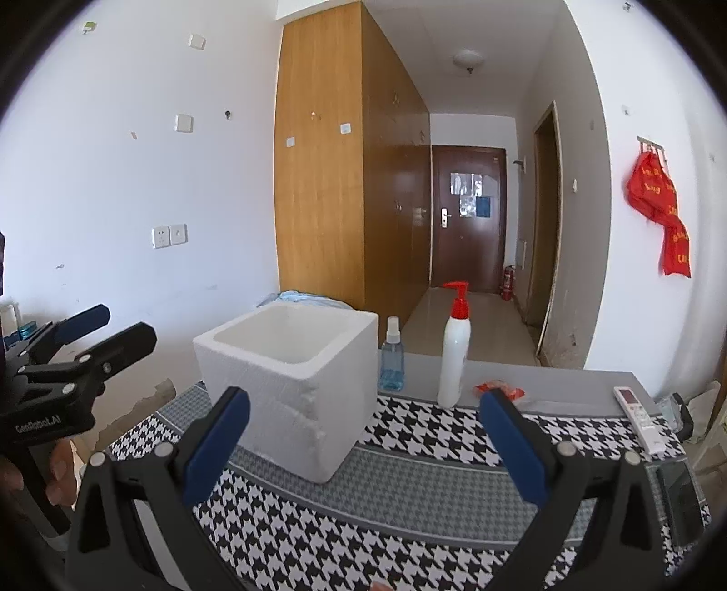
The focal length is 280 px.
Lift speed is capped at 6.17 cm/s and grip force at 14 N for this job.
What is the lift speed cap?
The lift speed is capped at 6.17 cm/s.
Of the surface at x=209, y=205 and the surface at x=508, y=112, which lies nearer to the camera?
surface at x=209, y=205
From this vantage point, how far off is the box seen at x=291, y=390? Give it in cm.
23.1
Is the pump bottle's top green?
No, it's red
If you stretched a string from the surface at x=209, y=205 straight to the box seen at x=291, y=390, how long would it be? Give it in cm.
126.1
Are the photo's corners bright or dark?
The corners are dark, with black vignetting around the edges.
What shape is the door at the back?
A tall rectangle
